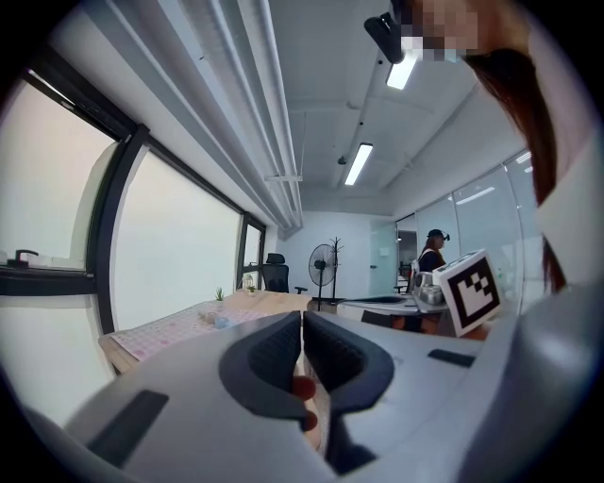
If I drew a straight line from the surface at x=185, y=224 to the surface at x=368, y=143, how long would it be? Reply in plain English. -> Roughly 2.60m.
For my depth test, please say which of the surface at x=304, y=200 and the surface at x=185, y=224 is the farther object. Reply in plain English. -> The surface at x=304, y=200.
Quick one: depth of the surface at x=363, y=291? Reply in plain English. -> Looks like 3.66m.
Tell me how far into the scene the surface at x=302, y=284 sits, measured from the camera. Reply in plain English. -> The surface at x=302, y=284 sits about 3.72m away.
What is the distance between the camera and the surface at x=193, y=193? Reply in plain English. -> About 1.11m from the camera.
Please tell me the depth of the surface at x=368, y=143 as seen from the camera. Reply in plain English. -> It's about 1.84m away.
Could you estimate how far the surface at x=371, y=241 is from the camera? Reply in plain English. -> Roughly 3.84m.
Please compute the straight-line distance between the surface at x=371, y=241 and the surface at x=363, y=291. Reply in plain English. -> I get 1.43m.
